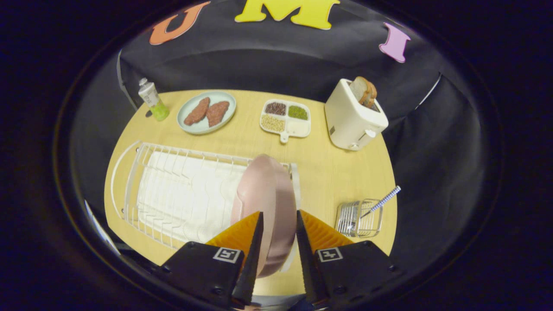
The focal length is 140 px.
d(the basket located at (359,218), the spot at pixel (257,69)): 0.648 meters.
d(the spot at pixel (324,227), the dish rack located at (173,189)): 0.347 meters.
d(the spot at pixel (358,134), the toaster located at (352,119)): 0.057 meters.
d(the table located at (337,172), the spot at pixel (213,115)): 0.436 meters.
